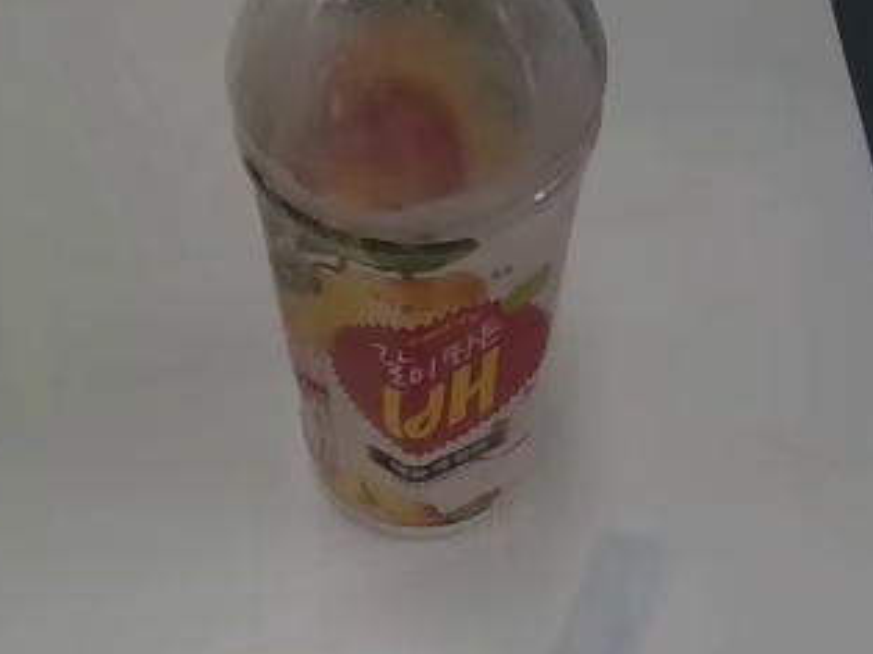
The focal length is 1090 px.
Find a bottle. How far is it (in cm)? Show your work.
Position in the image: (419, 103)
Edge pixels: (232, 55), (596, 127)
Size in pixels = sqrt((596 - 232)**2 + (127 - 55)**2) = 371 px
Real size ~ 6.4 cm
Depth = focal length * real size / size in pixels = 1090 * 6.4 / 371 = 18.8 cm
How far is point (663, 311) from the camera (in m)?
0.34
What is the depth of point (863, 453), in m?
0.31
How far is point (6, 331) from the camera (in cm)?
35.2
